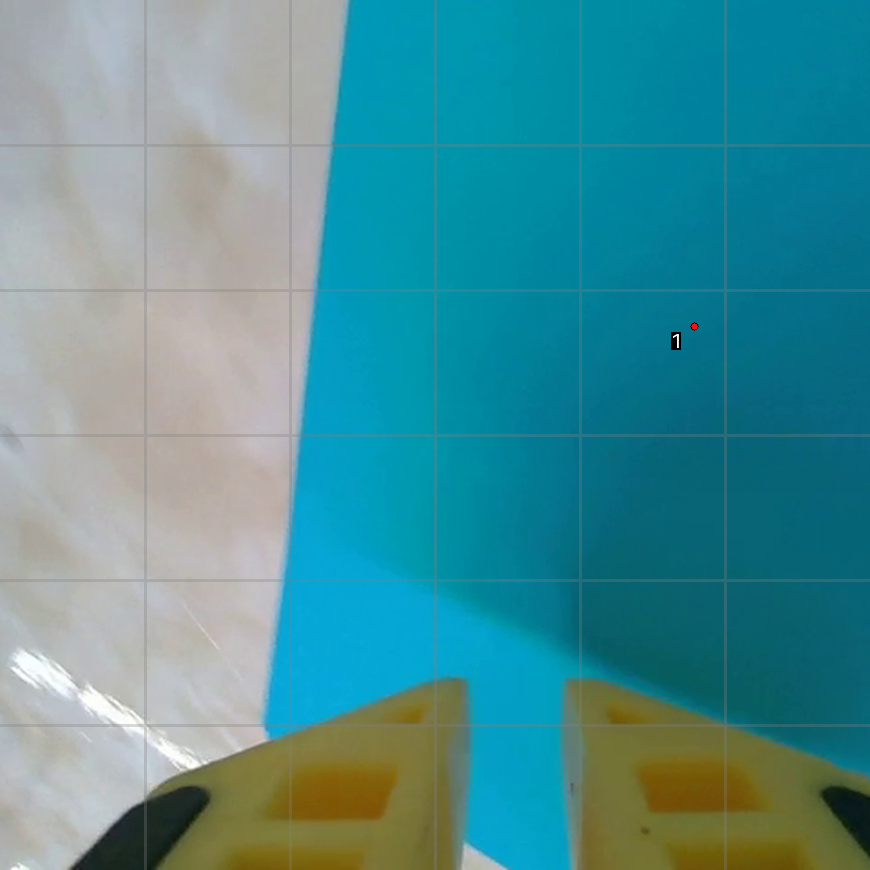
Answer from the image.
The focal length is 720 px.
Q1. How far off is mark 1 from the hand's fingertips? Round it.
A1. 5 centimeters, roughly.

